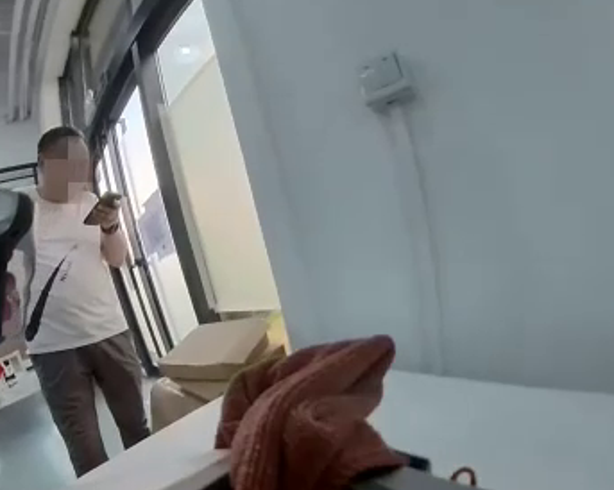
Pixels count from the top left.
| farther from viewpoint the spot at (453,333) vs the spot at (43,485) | spot at (43,485) |
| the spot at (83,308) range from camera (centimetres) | 74.5 |
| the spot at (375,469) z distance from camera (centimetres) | 6.3 |
